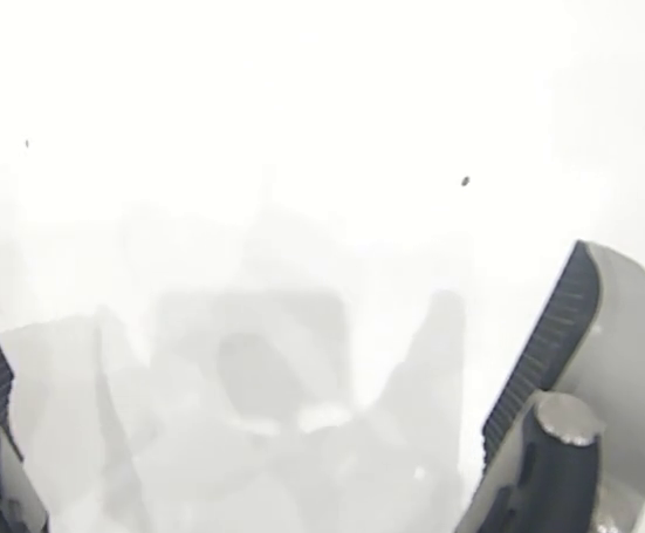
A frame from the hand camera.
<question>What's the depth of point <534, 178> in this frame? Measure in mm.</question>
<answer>209 mm</answer>
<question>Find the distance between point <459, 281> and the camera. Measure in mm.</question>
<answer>200 mm</answer>
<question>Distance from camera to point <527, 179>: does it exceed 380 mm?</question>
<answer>no</answer>
